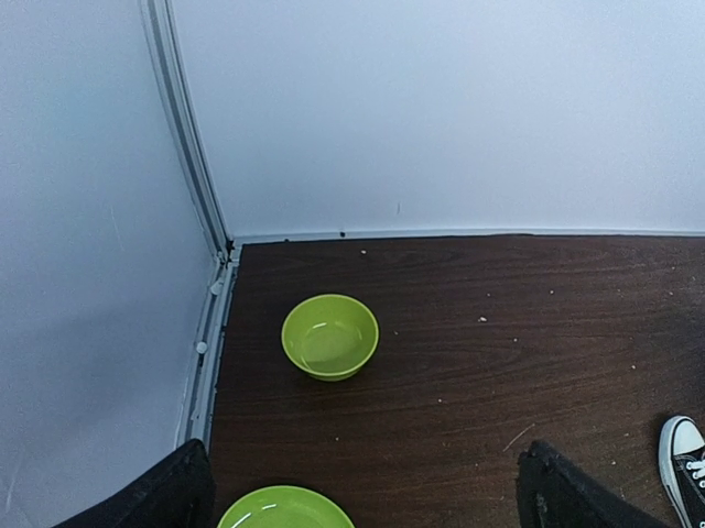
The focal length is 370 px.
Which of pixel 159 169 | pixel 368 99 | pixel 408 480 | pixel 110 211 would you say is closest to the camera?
pixel 110 211

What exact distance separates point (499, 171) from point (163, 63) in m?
0.522

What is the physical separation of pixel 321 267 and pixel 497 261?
0.285 metres

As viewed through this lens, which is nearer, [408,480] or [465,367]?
[408,480]

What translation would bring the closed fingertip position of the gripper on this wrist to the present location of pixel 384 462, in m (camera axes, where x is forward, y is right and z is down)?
(0.279, 0.024, 0.153)

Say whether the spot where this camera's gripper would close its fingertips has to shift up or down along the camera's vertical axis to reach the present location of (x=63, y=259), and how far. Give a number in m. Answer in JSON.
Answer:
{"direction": "up", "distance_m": 0.067}

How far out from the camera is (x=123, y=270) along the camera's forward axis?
340 millimetres

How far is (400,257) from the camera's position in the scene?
0.584m

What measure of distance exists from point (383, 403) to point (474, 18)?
0.500m

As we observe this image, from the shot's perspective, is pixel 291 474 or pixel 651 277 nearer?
pixel 291 474

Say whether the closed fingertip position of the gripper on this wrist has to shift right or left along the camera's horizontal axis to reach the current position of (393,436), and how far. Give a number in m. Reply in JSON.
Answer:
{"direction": "right", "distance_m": 0.035}

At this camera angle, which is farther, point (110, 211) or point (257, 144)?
point (257, 144)

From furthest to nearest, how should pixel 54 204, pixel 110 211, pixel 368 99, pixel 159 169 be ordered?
pixel 368 99 > pixel 159 169 > pixel 110 211 > pixel 54 204

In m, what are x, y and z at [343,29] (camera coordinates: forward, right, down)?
(0.396, -0.023, -0.310)

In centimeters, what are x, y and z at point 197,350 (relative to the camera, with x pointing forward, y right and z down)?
(51.4, -24.7, 11.3)

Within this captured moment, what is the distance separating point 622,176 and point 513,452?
1.764 ft

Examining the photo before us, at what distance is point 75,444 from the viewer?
22.6 centimetres

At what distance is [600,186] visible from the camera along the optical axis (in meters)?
0.579

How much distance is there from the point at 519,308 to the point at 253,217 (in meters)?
0.449

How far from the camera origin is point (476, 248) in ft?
1.964

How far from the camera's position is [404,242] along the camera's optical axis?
1.987 feet

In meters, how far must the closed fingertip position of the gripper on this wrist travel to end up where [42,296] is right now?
0.278

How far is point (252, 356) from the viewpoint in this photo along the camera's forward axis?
46.1 cm

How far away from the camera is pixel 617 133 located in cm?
50.0

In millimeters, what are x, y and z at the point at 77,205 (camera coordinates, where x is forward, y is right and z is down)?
(260, -253, -63)

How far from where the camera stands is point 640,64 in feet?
1.334

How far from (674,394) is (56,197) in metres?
0.778
